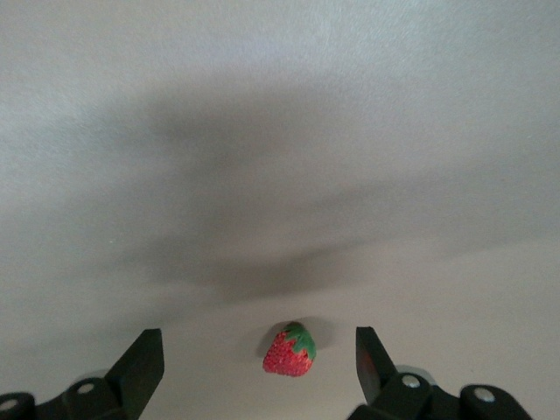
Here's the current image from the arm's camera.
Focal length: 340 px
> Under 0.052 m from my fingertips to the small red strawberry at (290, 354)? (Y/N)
N.
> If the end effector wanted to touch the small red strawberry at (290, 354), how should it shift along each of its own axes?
Right by 0.017 m, down by 0.045 m and forward by 0.061 m.
